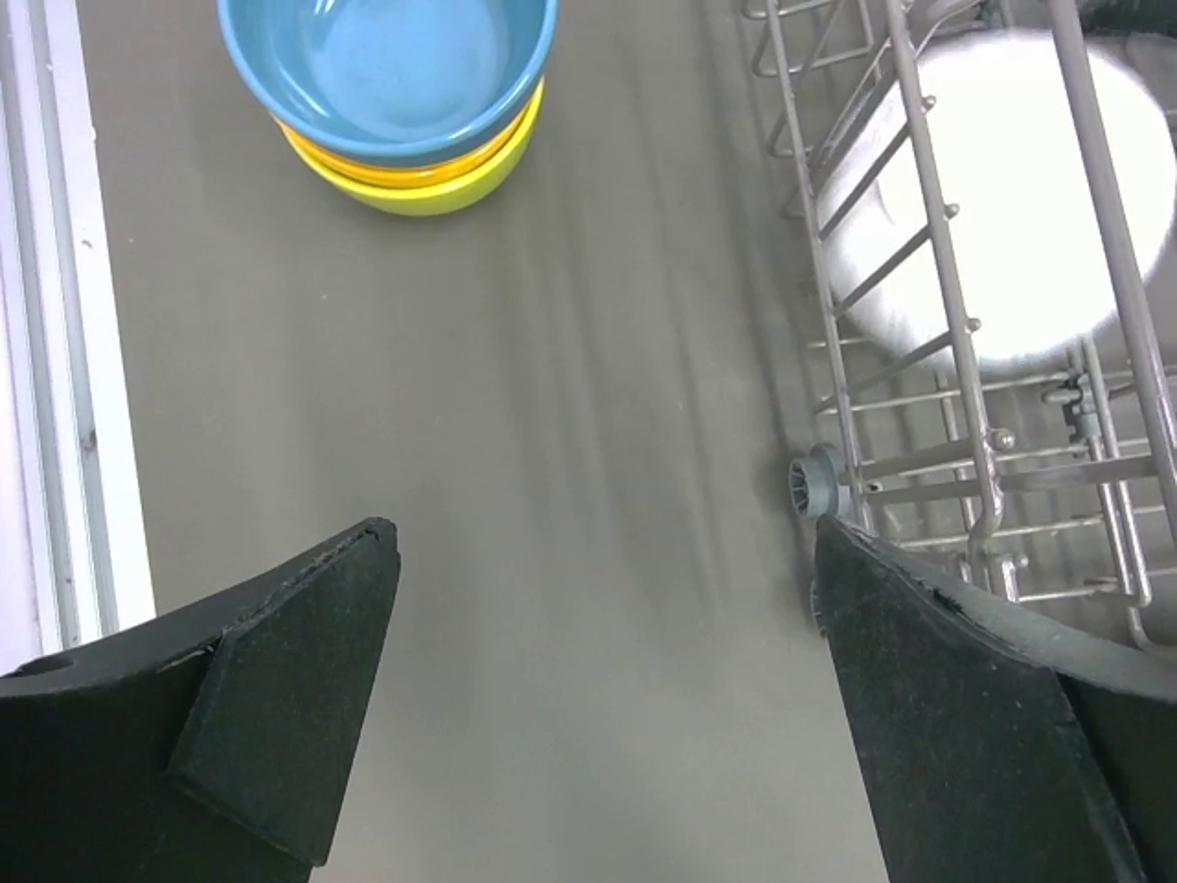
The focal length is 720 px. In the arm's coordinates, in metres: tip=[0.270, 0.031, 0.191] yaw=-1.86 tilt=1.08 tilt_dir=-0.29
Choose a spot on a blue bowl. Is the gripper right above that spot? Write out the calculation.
Blue bowl: pixel (387, 56)
Going straight down, the gripper lands at: (607, 567)
Gap right in the image ≈ -0.086 m
Gap up in the image ≈ 0.195 m
Image right, in the arm's axes = (cos(yaw), sin(yaw)) = (cos(-1.86), sin(-1.86)) = (-0.285, -0.958)
Image up, in the arm's axes = (-sin(yaw), cos(yaw)) = (0.958, -0.285)
Move = gap right * image right + gap up * image up = -0.086 * (-0.285, -0.958) + 0.195 * (0.958, -0.285) = (0.211, 0.027) m
Goal = tip + move = (0.270, 0.031) + (0.211, 0.027) = (0.481, 0.058) m
Distance to move = sqrt(0.211^2 + 0.027^2) = 0.213 m
Lined up (within 0.02 m)? 0.213 >= 0.02, so no
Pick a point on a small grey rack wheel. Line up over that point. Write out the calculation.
Small grey rack wheel: pixel (811, 484)
Going straight down, the gripper lands at: (607, 567)
Gap right in the image ≈ 0.085 m
Gap up in the image ≈ 0.033 m
Image right, in the arm's axes = (cos(yaw), sin(yaw)) = (cos(-1.86), sin(-1.86)) = (-0.285, -0.958)
Image up, in the arm's axes = (-sin(yaw), cos(yaw)) = (0.958, -0.285)
Move = gap right * image right + gap up * image up = 0.085 * (-0.285, -0.958) + 0.033 * (0.958, -0.285) = (0.007, -0.091) m
Goal = tip + move = (0.270, 0.031) + (0.007, -0.091) = (0.277, -0.060) m
Distance to move = sqrt(0.007^2 + (-0.091)^2) = 0.091 m
Already lined up (within 0.02 m)? 0.091 >= 0.02, so no
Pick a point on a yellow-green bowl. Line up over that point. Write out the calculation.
Yellow-green bowl: pixel (427, 201)
Going straight down, the gripper lands at: (607, 567)
Gap right in the image ≈ -0.072 m
Gap up in the image ≈ 0.142 m
Image right, in the arm's axes = (cos(yaw), sin(yaw)) = (cos(-1.86), sin(-1.86)) = (-0.285, -0.958)
Image up, in the arm's axes = (-sin(yaw), cos(yaw)) = (0.958, -0.285)
Move = gap right * image right + gap up * image up = -0.072 * (-0.285, -0.958) + 0.142 * (0.958, -0.285) = (0.157, 0.029) m
Goal = tip + move = (0.270, 0.031) + (0.157, 0.029) = (0.427, 0.060) m
Distance to move = sqrt(0.157^2 + 0.029^2) = 0.160 m
Already lined up (within 0.02 m)? 0.160 >= 0.02, so no
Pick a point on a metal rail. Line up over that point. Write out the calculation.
Metal rail: pixel (56, 368)
Going straight down, the gripper lands at: (607, 567)
Gap right in the image ≈ -0.274 m
Gap up in the image ≈ 0.096 m
Image right, in the arm's axes = (cos(yaw), sin(yaw)) = (cos(-1.86), sin(-1.86)) = (-0.285, -0.958)
Image up, in the arm's axes = (-sin(yaw), cos(yaw)) = (0.958, -0.285)
Move = gap right * image right + gap up * image up = -0.274 * (-0.285, -0.958) + 0.096 * (0.958, -0.285) = (0.170, 0.235) m
Goal = tip + move = (0.270, 0.031) + (0.170, 0.235) = (0.440, 0.266) m
Distance to move = sqrt(0.170^2 + 0.235^2) = 0.290 m
Already lined up (within 0.02 m)? 0.290 >= 0.02, so no
